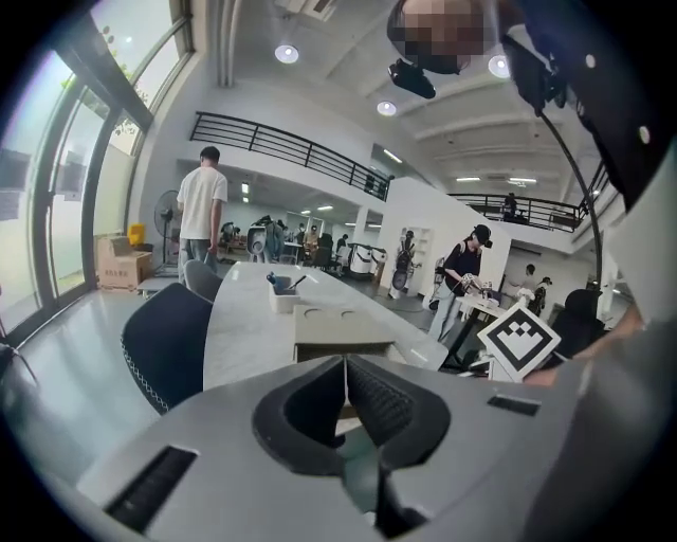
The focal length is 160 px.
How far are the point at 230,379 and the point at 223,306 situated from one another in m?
0.30

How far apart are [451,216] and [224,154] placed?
569.4 cm

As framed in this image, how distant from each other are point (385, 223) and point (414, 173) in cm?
341.0

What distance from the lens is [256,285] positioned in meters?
0.68

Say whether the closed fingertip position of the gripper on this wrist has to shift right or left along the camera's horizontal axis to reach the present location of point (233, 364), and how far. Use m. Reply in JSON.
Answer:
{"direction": "left", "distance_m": 0.216}

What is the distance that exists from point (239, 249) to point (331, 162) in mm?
5120

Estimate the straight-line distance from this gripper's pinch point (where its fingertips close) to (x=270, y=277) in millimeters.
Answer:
437

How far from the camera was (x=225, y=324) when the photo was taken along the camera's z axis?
1.162ft

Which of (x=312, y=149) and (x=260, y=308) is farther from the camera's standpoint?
(x=312, y=149)

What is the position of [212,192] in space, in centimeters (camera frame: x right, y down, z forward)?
(-111.8, -70.4, 105.1)

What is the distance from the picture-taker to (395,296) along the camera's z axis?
3705 mm

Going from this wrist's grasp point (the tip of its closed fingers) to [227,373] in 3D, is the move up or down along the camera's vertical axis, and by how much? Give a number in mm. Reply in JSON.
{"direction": "down", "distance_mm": 123}

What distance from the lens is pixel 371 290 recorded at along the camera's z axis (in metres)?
3.90

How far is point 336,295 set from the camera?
0.78m

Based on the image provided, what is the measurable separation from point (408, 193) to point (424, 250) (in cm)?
195.4

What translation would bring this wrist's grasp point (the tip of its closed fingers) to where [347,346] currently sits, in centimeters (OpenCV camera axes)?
(0.2, 10.8, 22.7)

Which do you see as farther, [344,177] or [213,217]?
[344,177]

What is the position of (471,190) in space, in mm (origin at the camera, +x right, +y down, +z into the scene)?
(6542, -4315, 6307)

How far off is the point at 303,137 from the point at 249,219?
13.371 ft

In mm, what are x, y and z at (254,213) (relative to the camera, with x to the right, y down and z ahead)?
(-3774, -2603, 6059)

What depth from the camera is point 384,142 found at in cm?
479.9

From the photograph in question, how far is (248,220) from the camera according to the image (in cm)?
601.8

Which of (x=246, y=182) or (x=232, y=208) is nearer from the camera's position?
(x=246, y=182)

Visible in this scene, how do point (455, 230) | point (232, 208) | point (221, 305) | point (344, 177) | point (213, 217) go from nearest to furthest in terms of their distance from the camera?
point (221, 305)
point (213, 217)
point (455, 230)
point (344, 177)
point (232, 208)

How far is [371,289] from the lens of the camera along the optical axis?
4028 millimetres

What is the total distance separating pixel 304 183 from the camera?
3893 millimetres

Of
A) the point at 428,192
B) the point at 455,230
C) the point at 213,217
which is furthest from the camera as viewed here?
the point at 428,192
